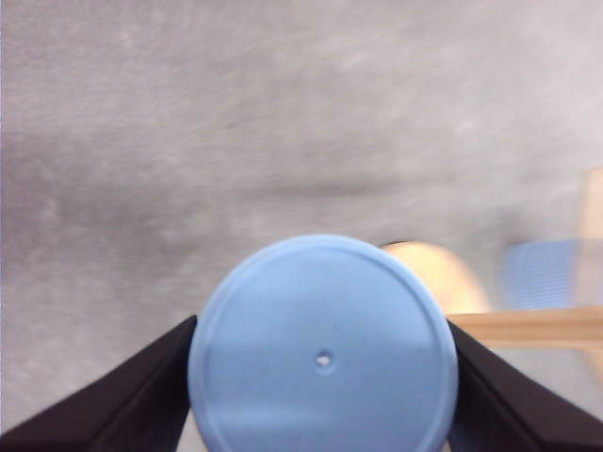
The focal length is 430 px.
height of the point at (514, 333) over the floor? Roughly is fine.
About 0.10 metres
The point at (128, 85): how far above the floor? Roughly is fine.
About 0.00 metres
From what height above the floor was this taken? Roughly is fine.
About 0.28 metres
